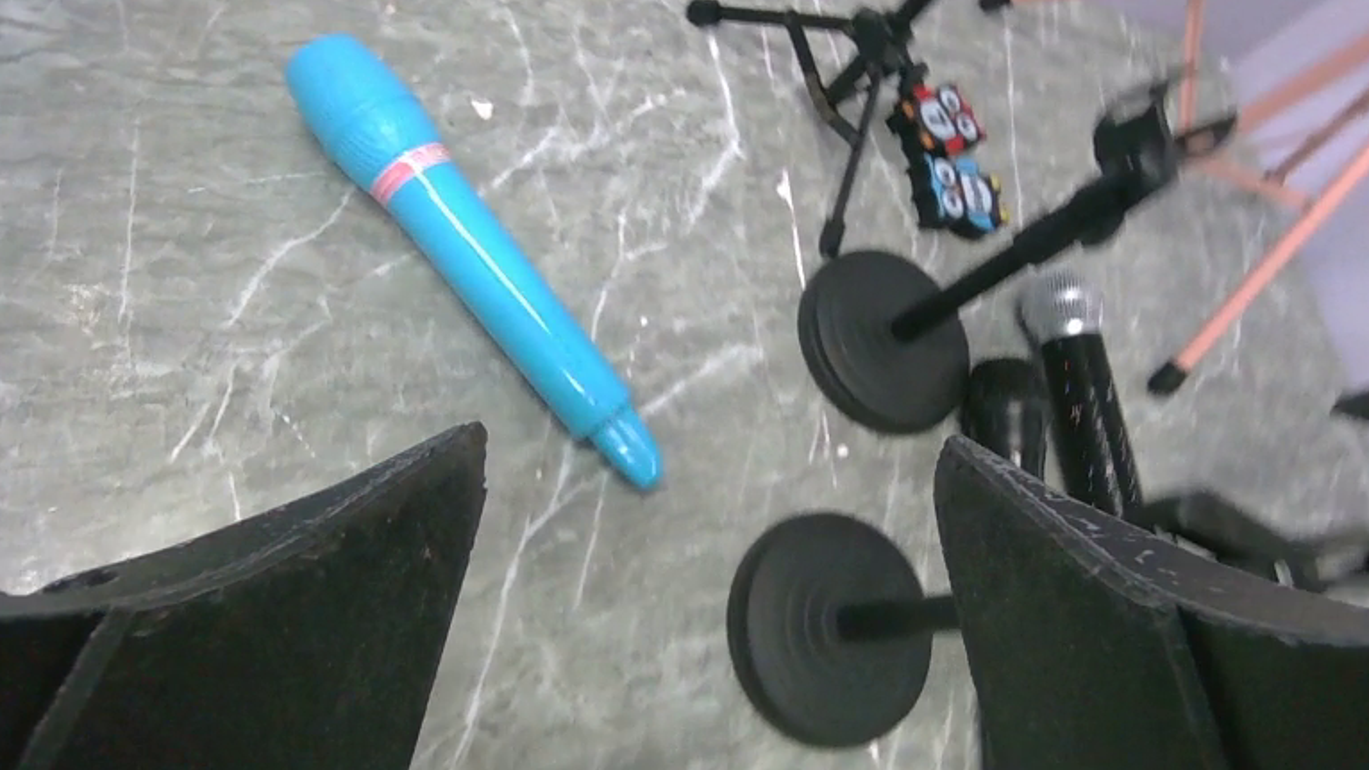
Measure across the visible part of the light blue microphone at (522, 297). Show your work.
Real span: about 23.0 cm
Edges: (302, 46), (661, 457)
Span in pixels = sqrt((661 - 302)^2 + (457 - 46)^2) = 546 px
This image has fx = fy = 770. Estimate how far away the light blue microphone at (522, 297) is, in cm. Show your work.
Depth = focal length * real span / span in pixels = 770 * 23.0 / 546 = 32.4 cm
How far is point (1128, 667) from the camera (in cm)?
7.5
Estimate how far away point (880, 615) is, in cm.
34.2
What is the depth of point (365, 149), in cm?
31.8
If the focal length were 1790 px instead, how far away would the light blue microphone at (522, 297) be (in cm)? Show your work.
Depth = focal length * real span / span in pixels = 1790 * 23.0 / 546 = 75.4 cm
